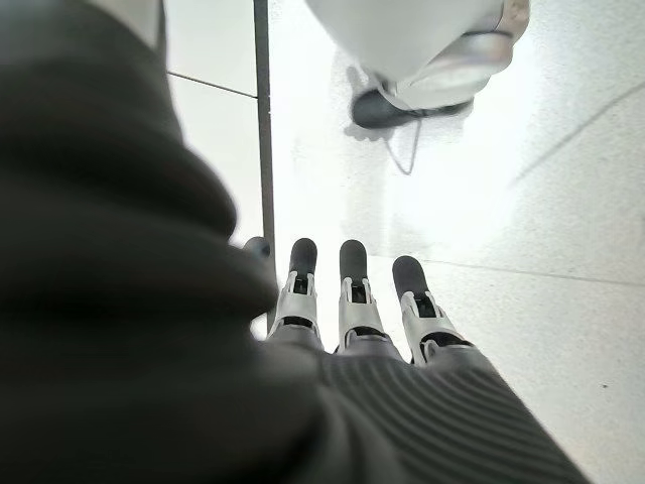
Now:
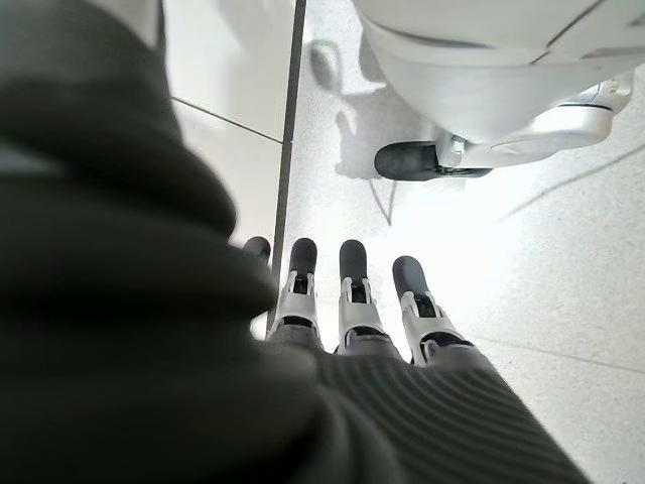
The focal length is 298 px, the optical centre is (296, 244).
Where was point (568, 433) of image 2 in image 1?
[549, 344]
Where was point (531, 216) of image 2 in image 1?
[506, 143]
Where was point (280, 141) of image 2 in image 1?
[254, 96]
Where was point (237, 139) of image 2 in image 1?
[208, 98]
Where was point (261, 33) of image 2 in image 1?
out of view
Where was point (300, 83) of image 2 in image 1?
[270, 32]
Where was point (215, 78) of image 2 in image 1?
[176, 38]
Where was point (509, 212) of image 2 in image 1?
[484, 141]
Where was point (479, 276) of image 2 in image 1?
[458, 208]
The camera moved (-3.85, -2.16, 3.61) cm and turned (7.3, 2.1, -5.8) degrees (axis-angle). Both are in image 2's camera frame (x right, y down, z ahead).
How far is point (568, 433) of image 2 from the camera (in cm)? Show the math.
Same point in image 1: (549, 344)
Lens distortion: too large to triangulate
Estimated depth ≈ 46.8 cm
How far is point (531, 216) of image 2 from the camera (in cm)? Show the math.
Same point in image 1: (506, 143)
Lens distortion: small
With the camera's turn undone = (506, 143) rotated by (-7.3, -2.1, 5.8) degrees = (491, 205)
Parallax in x = 491 - 531 = -40 px
Pixels from centre = 491 - 296 = 195 px
Depth = (focal length · move right - pixels from centre · move ahead) / parallax = (298 · (-3.85) - 195 · 3.61) / (-40) = (-1147.3 - 703.95) / (-40) = -1851.25 / (-40) = 46.3 cm
